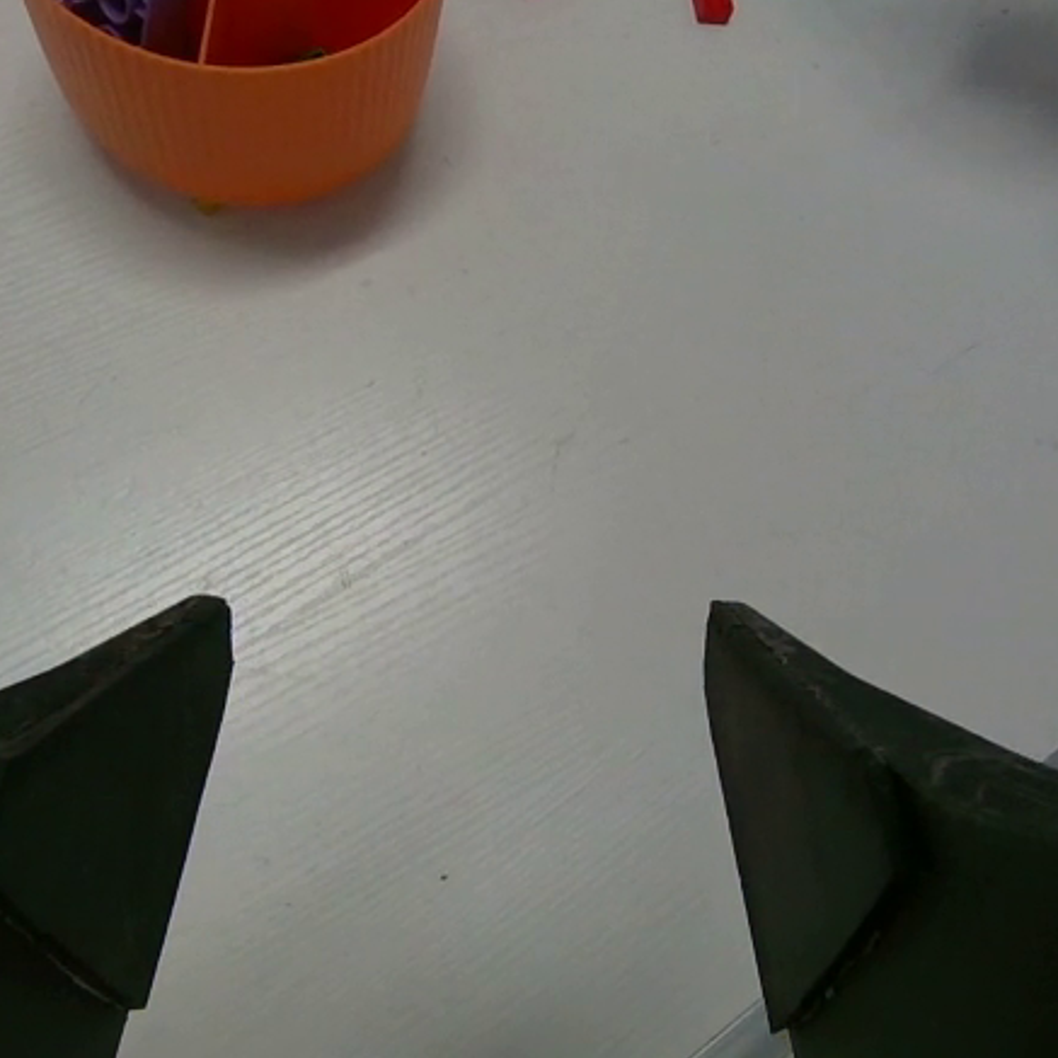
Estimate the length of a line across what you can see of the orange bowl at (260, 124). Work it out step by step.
Real size ≈ 12.8 cm
Opposite edges: (49, 62), (429, 62)
Size in the image = 429 - 49 = 380 px
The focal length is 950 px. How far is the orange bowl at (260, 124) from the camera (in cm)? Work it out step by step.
Depth = focal length * real size / size in the image = 950 * 12.8 / 380 = 32.0 cm
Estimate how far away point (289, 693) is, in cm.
33.2
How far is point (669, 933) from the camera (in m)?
0.333
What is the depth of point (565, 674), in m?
0.352
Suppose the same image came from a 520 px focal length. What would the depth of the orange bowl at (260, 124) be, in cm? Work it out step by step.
Depth = focal length * real size / size in the image = 520 * 12.8 / 380 = 17.5 cm
